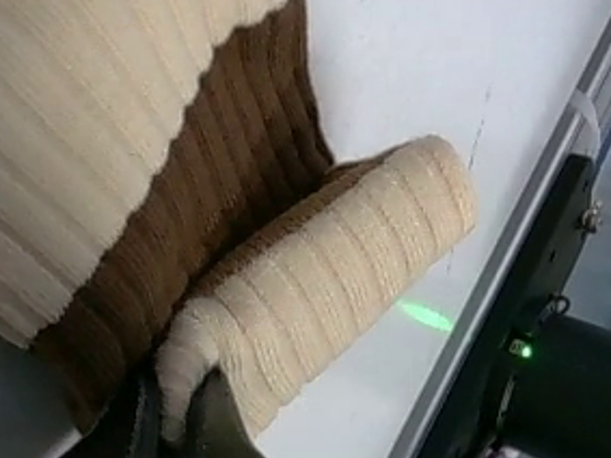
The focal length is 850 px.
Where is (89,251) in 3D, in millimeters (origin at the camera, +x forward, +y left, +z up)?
(118, 31, -3)

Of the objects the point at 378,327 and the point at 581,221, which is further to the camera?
the point at 581,221

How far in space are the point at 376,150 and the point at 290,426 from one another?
0.07 metres

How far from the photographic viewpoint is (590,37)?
38.1 centimetres

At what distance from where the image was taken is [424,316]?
29.3cm

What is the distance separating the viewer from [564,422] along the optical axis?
0.35 meters

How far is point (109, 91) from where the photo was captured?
4.43 inches

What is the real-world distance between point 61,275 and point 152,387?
0.02 meters

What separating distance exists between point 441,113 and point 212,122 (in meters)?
0.12

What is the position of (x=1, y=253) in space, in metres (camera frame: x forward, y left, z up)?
(0.106, 0.039, -0.003)

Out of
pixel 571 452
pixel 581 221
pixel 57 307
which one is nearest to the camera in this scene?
pixel 57 307

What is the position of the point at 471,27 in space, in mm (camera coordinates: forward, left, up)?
(250, -47, 57)

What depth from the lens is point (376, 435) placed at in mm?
287

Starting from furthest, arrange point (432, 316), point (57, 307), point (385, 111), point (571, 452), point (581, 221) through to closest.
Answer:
point (581, 221), point (571, 452), point (432, 316), point (385, 111), point (57, 307)

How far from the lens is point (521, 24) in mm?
289

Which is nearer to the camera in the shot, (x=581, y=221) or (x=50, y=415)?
(x=50, y=415)

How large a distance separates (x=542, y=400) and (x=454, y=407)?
0.128 ft

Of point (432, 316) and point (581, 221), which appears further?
point (581, 221)

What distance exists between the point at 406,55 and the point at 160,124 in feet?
0.34

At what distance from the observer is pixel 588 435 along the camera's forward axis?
343 millimetres

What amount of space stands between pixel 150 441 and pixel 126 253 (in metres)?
0.03

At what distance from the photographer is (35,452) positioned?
5.22 inches

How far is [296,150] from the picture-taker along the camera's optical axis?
16.1 centimetres
